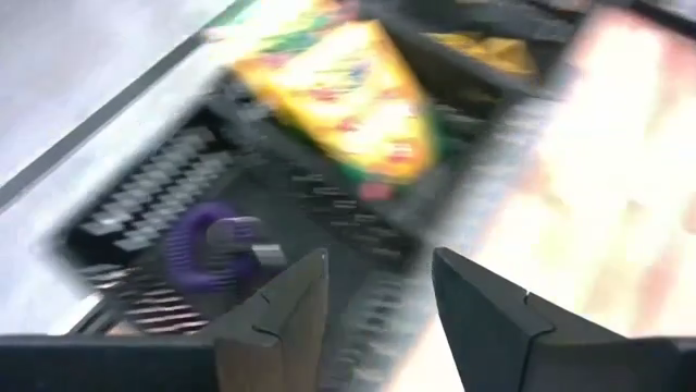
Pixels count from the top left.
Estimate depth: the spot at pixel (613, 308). It's 33.4cm away.
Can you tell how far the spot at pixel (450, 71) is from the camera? The depth is 22.3cm.
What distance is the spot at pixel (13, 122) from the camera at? 142.5cm from the camera.
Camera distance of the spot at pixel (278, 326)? Looks like 6.0cm.
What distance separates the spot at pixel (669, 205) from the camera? Approximately 37.4cm.
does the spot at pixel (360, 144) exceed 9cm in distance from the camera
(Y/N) Y
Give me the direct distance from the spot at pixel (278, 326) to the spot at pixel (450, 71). My estimate is 20.7cm.
